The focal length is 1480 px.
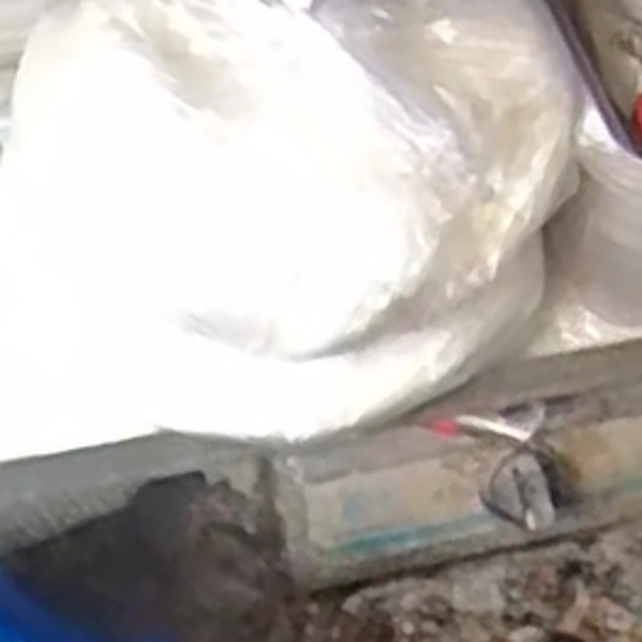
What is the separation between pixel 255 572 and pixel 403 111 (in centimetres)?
43.1

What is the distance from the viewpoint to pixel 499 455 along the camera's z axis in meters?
0.867

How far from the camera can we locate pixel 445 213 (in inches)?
23.77

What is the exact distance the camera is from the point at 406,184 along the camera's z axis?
1.997ft

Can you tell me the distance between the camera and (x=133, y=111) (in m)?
0.602

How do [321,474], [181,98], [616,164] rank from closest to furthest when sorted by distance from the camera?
[181,98] < [616,164] < [321,474]

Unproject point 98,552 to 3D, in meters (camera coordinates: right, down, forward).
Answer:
(-0.136, 0.141, 0.928)

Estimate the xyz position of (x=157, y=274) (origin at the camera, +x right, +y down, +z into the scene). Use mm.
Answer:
(-68, -20, 617)

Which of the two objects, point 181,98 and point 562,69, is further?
point 562,69

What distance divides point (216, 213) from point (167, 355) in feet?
0.247

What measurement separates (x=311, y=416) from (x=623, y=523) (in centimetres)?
34.5

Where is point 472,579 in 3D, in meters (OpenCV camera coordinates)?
(0.094, 0.159, 0.923)

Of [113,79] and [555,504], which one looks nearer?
[113,79]

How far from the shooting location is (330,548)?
881 mm

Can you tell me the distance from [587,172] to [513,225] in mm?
46

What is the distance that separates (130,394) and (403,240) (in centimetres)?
14.2

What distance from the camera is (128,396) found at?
0.654 meters

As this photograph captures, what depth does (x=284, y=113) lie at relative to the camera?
1.900ft

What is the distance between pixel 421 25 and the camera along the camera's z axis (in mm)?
618

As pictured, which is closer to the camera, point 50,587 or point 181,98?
point 181,98

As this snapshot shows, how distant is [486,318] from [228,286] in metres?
0.163

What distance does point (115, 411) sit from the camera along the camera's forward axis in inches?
25.89

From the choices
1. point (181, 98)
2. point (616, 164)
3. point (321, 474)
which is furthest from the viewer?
point (321, 474)
